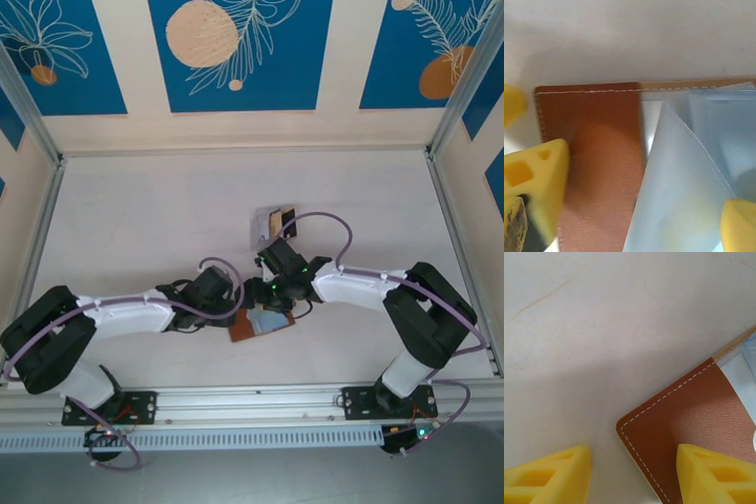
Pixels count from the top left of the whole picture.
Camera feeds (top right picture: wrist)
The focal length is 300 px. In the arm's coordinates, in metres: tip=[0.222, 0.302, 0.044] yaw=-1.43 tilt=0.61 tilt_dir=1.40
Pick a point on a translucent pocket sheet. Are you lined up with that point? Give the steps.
Translucent pocket sheet: at (673, 204)
Spot straight below the gripper: (656, 179)
Gap right in the picture ~ 0.007 m
Gap up in the picture ~ -0.007 m
Picture right, in the arm's axes = (cos(yaw), sin(yaw)) = (cos(-1.43), sin(-1.43)) = (0.140, -0.990)
Picture up, in the arm's axes = (-sin(yaw), cos(yaw)) = (0.990, 0.140)
Move = gap right * picture right + gap up * picture up = 0.007 * (0.140, -0.990) + (-0.007) * (0.990, 0.140) = (-0.006, -0.008) m
Target = tip + move = (0.222, 0.302) + (-0.006, -0.008) = (0.216, 0.294) m
Length of the move = sqrt((-0.006)**2 + (-0.008)**2) = 0.010 m
Lined up (within 0.02 m)? 0.010 < 0.02, so yes
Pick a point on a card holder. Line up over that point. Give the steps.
Card holder: at (601, 172)
Spot straight below the gripper: (656, 179)
Gap right in the picture ~ -0.029 m
Gap up in the picture ~ -0.008 m (as if seen from straight overhead; perspective puts the point's pixel above the landing spot)
Picture right, in the arm's axes = (cos(yaw), sin(yaw)) = (cos(-1.43), sin(-1.43)) = (0.140, -0.990)
Picture up, in the arm's axes = (-sin(yaw), cos(yaw)) = (0.990, 0.140)
Move = gap right * picture right + gap up * picture up = -0.029 * (0.140, -0.990) + (-0.008) * (0.990, 0.140) = (-0.012, 0.028) m
Target = tip + move = (0.222, 0.302) + (-0.012, 0.028) = (0.210, 0.330) m
Length of the move = sqrt((-0.012)**2 + 0.028**2) = 0.030 m
Lined up already (within 0.02 m)? 0.030 >= 0.02, so no
